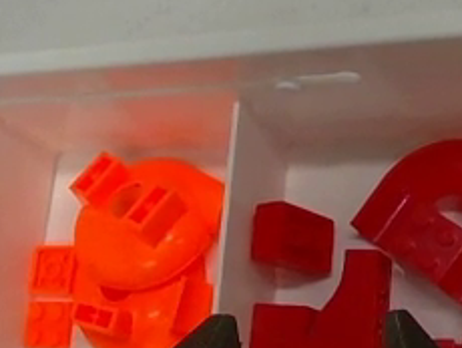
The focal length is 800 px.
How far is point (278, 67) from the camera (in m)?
0.198
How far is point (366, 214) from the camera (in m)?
0.222
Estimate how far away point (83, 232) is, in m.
0.244
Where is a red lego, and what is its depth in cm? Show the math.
Position in the image: (290, 236)
Endpoints: (287, 268), (300, 207)
Span in pixels = √((300 − 287)² + (268 − 207)²) = 62 px
Real span ≈ 1.7 cm
Depth = focal length × real span / span in pixels = 800 × 1.7 / 62 = 21.9 cm
